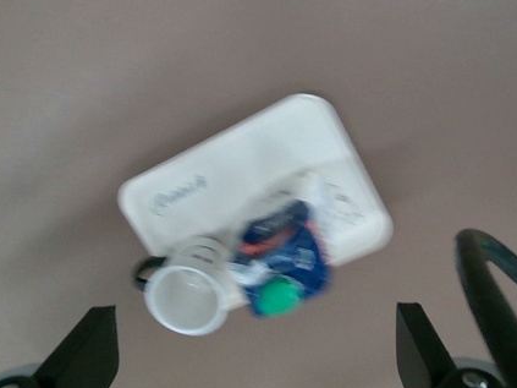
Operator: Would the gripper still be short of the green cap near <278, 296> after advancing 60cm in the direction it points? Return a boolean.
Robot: False
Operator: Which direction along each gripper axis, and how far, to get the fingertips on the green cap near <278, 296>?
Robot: Right 0.5cm; down 11.2cm; forward 25.1cm
